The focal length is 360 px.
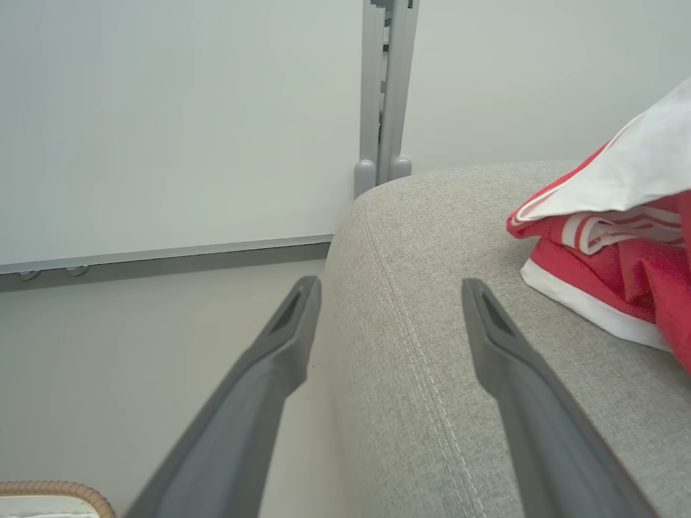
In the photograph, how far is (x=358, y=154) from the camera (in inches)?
24.63

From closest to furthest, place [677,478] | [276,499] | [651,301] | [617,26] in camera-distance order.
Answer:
[677,478]
[651,301]
[276,499]
[617,26]

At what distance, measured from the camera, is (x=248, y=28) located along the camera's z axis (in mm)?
484

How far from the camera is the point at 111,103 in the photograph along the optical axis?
518mm

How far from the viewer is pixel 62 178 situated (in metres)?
0.573

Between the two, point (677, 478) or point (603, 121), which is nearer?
point (677, 478)

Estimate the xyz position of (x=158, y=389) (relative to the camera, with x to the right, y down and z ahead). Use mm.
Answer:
(-282, 199, 560)

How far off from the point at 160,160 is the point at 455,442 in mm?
586

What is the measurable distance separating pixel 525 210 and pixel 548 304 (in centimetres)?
6.3

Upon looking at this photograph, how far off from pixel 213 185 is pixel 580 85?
2.217 ft

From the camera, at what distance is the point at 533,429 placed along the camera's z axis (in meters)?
0.062

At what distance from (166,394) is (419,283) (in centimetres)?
47.5

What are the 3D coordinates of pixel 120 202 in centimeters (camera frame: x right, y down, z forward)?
(-37.0, -9.4, 61.3)

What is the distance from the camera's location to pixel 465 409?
0.190m

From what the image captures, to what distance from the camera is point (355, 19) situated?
0.495 m

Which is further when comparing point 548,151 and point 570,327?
point 548,151

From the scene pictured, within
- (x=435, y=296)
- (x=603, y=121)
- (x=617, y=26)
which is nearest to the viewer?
(x=435, y=296)

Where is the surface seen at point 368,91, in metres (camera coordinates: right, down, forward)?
(0.037, -0.268, 0.562)

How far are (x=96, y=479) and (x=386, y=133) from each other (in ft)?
2.129

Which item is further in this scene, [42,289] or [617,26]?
[42,289]

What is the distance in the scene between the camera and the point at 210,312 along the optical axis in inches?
26.66

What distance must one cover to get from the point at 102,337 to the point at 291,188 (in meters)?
0.412

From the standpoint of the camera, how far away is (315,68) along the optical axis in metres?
0.528
